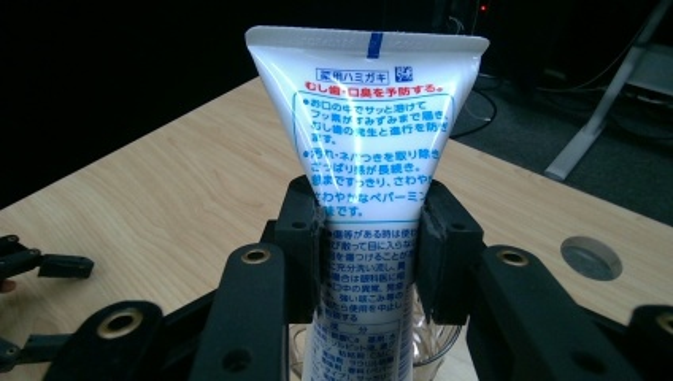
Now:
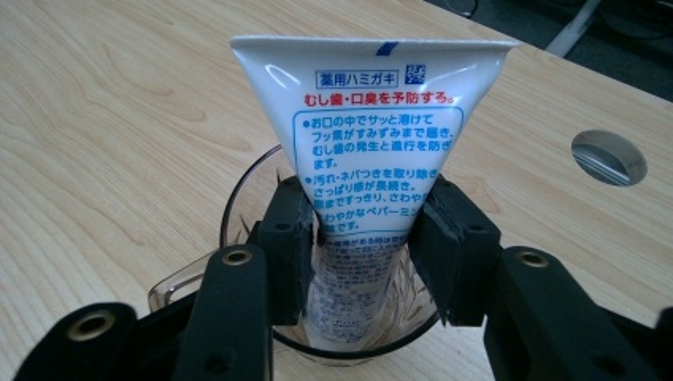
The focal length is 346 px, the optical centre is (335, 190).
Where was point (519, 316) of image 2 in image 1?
on the gripper
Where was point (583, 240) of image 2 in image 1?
hidden
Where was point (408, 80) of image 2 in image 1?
moved
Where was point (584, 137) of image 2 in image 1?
[573, 241]
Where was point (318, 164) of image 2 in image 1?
moved
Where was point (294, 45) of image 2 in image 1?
moved
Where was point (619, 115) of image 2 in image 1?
[598, 224]
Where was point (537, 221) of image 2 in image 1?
hidden
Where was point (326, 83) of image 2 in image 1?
moved
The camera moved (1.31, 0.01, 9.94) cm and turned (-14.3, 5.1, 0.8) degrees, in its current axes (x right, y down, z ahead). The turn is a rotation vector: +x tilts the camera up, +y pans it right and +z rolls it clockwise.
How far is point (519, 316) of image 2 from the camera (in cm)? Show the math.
Same point in image 1: it moves with the camera, so can't triangulate
Estimated depth ≈ 6.0 cm
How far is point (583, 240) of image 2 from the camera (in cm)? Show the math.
Same point in image 1: hidden, so can't triangulate
Estimated depth ≈ 21.3 cm
